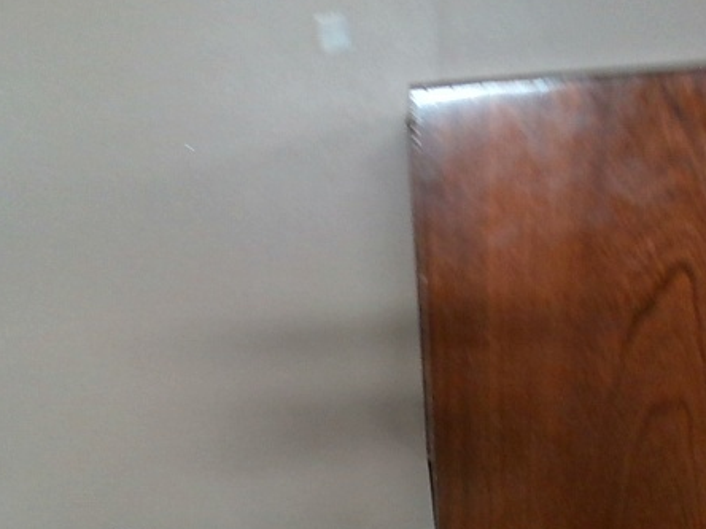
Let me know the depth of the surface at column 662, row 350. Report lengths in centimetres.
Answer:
37.6 cm
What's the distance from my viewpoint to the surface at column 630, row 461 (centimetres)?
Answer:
38.7 cm
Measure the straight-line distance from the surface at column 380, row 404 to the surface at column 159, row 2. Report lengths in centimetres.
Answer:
42.6 cm
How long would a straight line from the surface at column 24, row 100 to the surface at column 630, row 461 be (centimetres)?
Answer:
59.6 cm
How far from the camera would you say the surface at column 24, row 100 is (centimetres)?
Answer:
59.0 cm
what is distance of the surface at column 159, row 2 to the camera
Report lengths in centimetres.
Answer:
56.9 cm
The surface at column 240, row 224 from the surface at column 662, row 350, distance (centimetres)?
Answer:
38.3 cm
